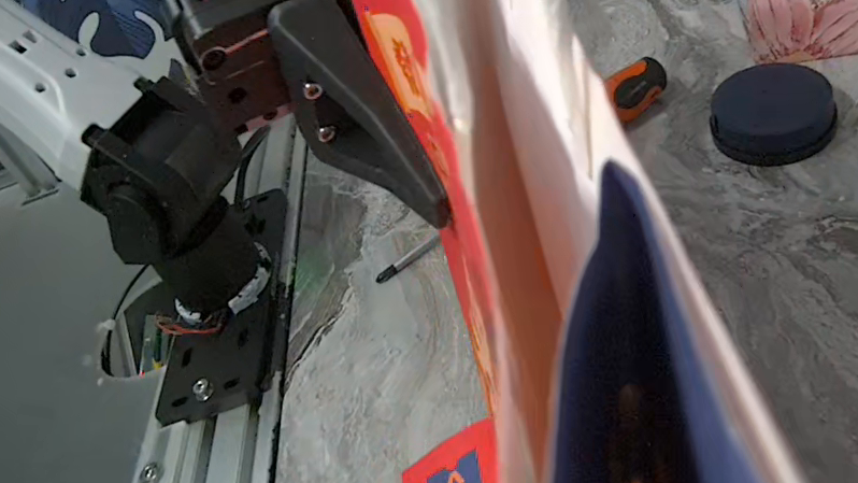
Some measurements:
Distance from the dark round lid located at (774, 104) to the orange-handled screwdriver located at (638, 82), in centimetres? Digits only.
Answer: 10.3
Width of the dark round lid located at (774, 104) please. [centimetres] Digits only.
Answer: 7.8
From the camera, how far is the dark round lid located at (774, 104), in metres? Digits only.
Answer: 0.484
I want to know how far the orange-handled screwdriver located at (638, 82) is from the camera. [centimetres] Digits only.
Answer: 54.5
